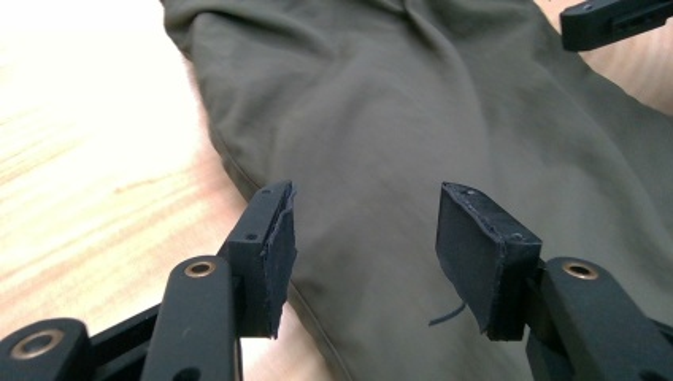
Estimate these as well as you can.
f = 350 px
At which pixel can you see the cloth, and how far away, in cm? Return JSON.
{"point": [411, 102], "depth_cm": 19}
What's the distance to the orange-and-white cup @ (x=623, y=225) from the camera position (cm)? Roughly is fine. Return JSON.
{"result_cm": null}
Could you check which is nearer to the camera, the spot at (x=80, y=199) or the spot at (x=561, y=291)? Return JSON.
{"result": "spot at (x=561, y=291)"}
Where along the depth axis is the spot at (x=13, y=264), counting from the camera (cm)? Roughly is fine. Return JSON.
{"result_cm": 15}
